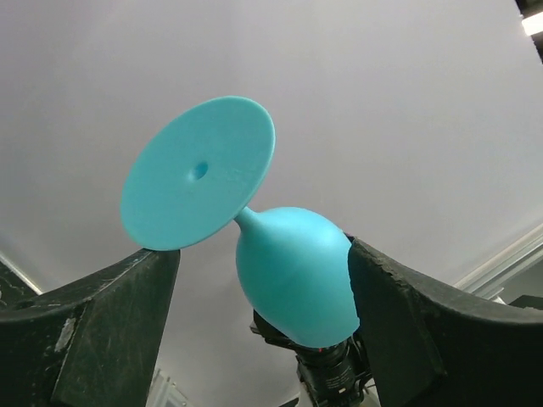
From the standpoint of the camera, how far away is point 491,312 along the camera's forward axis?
2.76 inches

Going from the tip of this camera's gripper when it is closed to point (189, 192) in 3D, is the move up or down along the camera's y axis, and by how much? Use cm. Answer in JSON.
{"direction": "up", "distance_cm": 2.4}

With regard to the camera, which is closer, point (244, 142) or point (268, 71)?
point (244, 142)

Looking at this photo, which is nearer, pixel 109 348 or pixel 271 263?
pixel 109 348

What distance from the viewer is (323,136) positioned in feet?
1.89

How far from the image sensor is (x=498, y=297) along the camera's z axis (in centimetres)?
64.3

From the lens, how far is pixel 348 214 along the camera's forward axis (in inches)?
24.40

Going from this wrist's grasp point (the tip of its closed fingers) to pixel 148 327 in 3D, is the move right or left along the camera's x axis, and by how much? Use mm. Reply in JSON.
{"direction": "left", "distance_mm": 39}

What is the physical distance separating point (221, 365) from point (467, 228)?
57.6 cm

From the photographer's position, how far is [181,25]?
0.53 meters

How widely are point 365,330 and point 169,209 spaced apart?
8.6 cm

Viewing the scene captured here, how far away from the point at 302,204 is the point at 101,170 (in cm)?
36.9

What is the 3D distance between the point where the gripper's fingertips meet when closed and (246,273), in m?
0.04

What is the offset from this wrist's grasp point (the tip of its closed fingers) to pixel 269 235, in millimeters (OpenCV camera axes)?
(4, -4, 24)

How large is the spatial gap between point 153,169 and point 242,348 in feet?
2.12

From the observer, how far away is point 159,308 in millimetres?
126

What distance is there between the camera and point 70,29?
21.28 inches

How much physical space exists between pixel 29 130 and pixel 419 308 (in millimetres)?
694

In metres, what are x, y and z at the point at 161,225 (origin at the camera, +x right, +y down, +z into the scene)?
(-0.039, 0.007, 0.123)

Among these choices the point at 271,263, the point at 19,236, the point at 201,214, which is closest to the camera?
the point at 201,214

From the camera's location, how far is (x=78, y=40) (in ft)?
1.78

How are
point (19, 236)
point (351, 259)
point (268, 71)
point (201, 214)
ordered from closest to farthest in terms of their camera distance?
point (201, 214) < point (351, 259) < point (268, 71) < point (19, 236)

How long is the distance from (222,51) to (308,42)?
0.457 ft

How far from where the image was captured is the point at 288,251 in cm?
17.6

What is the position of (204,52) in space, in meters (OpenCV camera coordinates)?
(-0.098, -0.250, 0.538)

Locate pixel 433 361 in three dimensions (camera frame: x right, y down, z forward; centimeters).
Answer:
(3.7, 3.4, 7.2)

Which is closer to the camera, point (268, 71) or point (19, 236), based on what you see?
point (268, 71)
